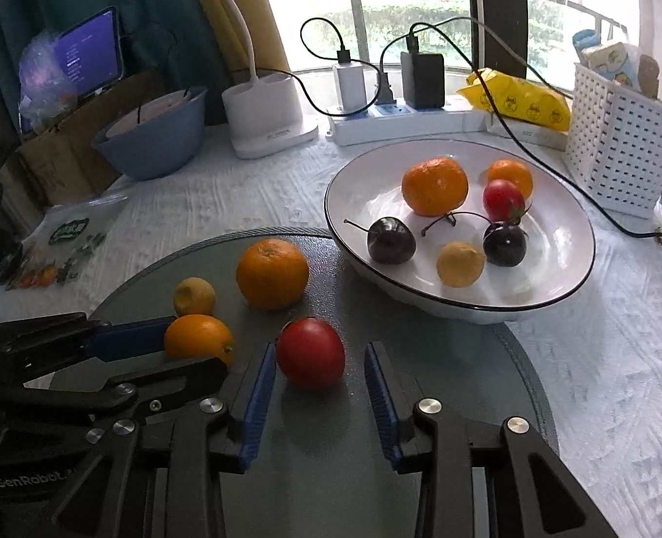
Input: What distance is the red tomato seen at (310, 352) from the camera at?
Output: About 11.9 cm.
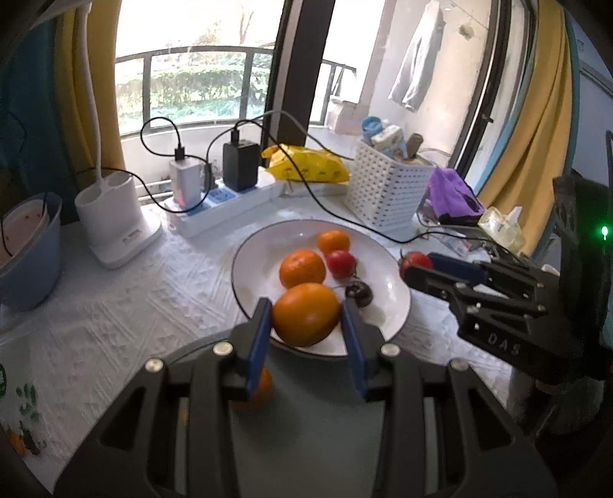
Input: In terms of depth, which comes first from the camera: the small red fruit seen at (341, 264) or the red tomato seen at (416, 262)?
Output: The red tomato.
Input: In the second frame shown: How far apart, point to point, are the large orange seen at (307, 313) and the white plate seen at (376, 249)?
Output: About 18.5 cm.
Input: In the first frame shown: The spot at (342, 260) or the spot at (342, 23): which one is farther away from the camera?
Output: The spot at (342, 23).
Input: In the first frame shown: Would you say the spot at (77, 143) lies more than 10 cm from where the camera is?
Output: Yep.
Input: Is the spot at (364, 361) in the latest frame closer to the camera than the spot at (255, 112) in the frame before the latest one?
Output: Yep.
